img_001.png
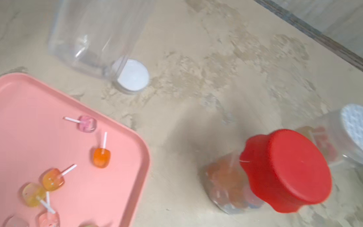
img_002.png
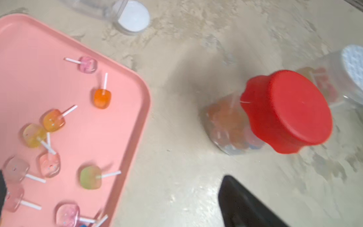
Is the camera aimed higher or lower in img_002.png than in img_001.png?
lower
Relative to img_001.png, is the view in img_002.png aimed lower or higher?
lower
